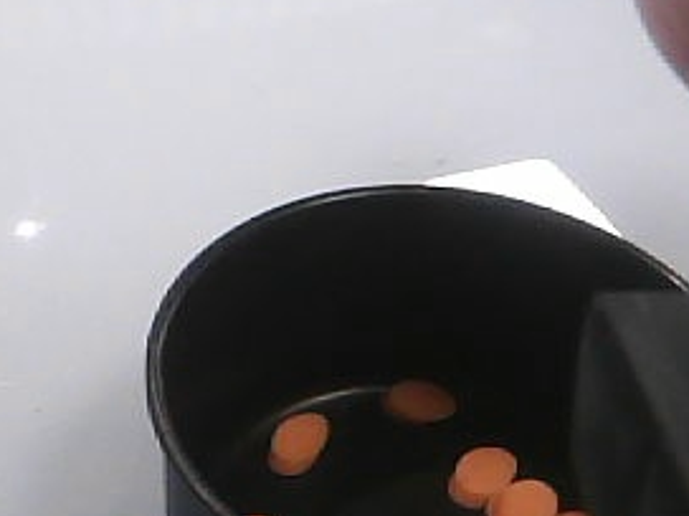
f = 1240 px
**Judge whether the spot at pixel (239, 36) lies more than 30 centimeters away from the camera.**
yes

